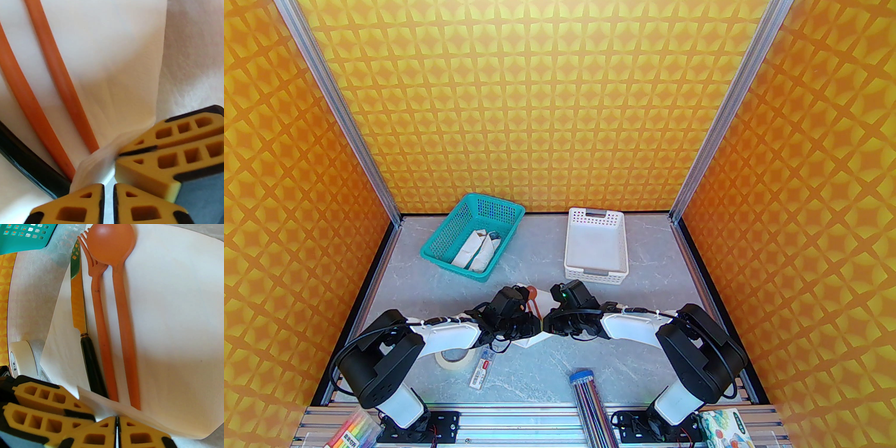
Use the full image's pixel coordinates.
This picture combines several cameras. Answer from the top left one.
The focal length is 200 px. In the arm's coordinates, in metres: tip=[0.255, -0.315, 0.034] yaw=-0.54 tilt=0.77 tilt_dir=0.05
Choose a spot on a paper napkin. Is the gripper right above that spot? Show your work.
Paper napkin: pixel (114, 28)
Spot straight below the gripper: (73, 168)
Gap right in the picture ≈ 0.032 m
Gap up in the picture ≈ 0.082 m
Picture right, in the arm's axes = (cos(yaw), sin(yaw)) = (cos(-0.54), sin(-0.54)) = (0.858, -0.514)
Picture up, in the arm's axes = (-sin(yaw), cos(yaw)) = (0.514, 0.858)
Move = gap right · picture right + gap up · picture up = 0.032 · (0.858, -0.514) + 0.082 · (0.514, 0.858) = (0.070, 0.054) m
New position = tip + move = (0.255, -0.315) + (0.070, 0.054) = (0.325, -0.261) m
Length of the move = √(0.070² + 0.054²) = 0.088 m
Lined up (within 0.02 m)? 0.088 ≥ 0.02, so no
